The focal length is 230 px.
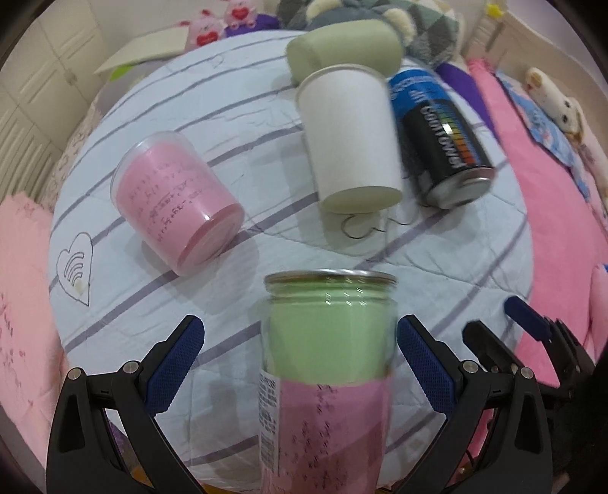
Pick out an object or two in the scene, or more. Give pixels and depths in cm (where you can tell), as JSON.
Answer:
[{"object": "green cup", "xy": [342, 46]}, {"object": "pink cup", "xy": [179, 201], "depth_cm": 10.3}, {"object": "round striped table", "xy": [182, 304], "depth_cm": 13.9}, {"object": "white paper cup", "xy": [353, 133], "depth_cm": 11.7}, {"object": "pink cushion", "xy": [23, 304]}, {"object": "tall clear jar", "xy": [327, 376]}]

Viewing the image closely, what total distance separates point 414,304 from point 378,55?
22.1 cm

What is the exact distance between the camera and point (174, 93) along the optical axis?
0.195 m

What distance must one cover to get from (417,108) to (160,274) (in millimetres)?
222

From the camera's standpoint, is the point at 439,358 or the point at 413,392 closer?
the point at 439,358

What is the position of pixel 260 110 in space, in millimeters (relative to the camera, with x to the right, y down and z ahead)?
(-35, -128, 187)

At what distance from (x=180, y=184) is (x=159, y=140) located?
0.034m

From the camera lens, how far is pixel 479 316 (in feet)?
0.459

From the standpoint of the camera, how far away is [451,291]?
14.6 cm

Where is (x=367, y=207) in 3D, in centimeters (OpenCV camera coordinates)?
(4.4, -2.7, 14.5)

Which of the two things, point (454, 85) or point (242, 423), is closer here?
point (242, 423)

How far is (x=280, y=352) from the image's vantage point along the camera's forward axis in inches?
3.47

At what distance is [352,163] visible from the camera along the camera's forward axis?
0.382 ft

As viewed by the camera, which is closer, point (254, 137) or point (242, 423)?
point (242, 423)

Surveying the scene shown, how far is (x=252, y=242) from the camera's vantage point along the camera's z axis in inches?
6.04

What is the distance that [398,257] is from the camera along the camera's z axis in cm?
15.3

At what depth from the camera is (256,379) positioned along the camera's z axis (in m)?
0.129

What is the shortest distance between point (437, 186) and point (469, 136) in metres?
0.047
